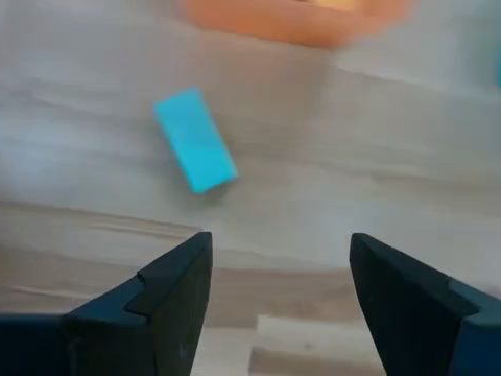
Q1. How far off is the teal block at (193,140) from the hand's fingertips?
A1. about 11.7 cm

